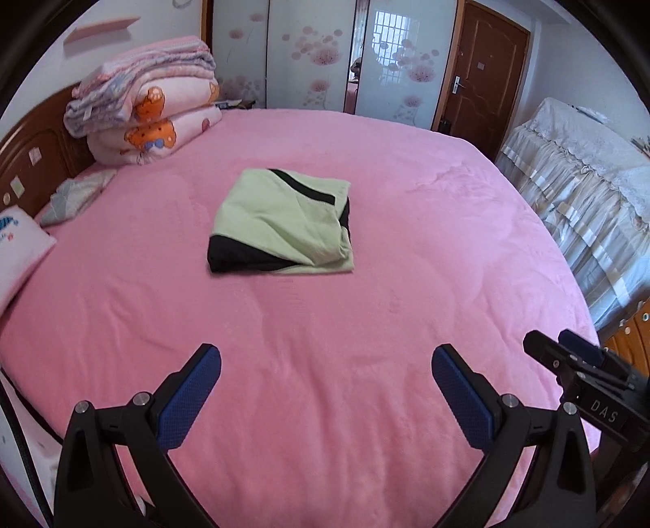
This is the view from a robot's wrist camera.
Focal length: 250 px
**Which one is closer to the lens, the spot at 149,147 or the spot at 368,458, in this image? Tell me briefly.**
The spot at 368,458 is closest.

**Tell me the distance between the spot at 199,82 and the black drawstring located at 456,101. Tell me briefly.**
The camera can't see the black drawstring from here.

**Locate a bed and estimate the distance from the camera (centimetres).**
366,325, 38.5 centimetres

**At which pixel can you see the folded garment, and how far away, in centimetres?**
280,221, 46.9 centimetres

